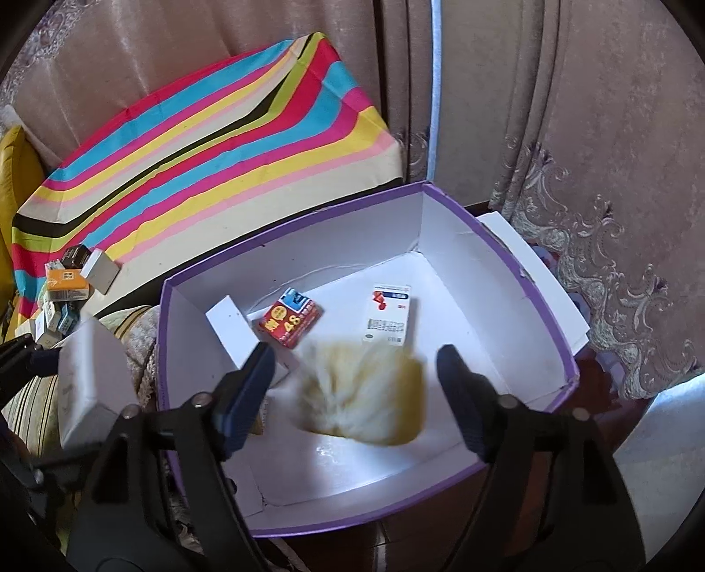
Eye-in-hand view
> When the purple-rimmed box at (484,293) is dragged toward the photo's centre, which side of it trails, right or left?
Right.
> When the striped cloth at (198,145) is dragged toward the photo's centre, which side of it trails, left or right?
Left.
